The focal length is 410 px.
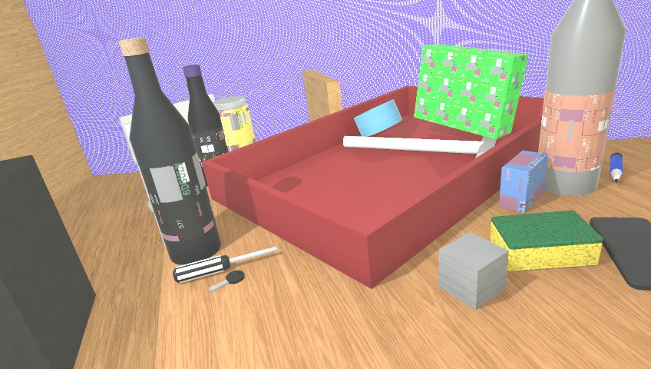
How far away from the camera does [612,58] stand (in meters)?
0.54

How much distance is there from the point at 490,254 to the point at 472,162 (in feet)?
0.65

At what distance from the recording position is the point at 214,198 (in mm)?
757

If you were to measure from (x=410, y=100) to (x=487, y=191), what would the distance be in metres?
0.49

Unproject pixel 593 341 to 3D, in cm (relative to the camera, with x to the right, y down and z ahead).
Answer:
(25.3, 14.8, 38.6)

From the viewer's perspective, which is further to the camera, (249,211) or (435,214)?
(249,211)

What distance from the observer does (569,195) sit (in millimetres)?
628

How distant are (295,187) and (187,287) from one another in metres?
0.29

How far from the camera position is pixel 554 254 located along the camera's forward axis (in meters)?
0.47

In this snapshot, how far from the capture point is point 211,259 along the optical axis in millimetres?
549

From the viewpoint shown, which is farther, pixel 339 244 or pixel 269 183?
pixel 269 183

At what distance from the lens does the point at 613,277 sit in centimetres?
45.9

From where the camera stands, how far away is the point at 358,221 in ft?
2.06

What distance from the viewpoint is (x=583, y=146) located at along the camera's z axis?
0.59m

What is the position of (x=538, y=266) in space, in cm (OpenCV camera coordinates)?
(25.1, 9.6, 48.2)

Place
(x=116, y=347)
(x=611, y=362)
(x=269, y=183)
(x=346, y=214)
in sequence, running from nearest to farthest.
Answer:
(x=611, y=362), (x=346, y=214), (x=269, y=183), (x=116, y=347)

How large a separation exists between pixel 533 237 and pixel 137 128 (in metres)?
0.49
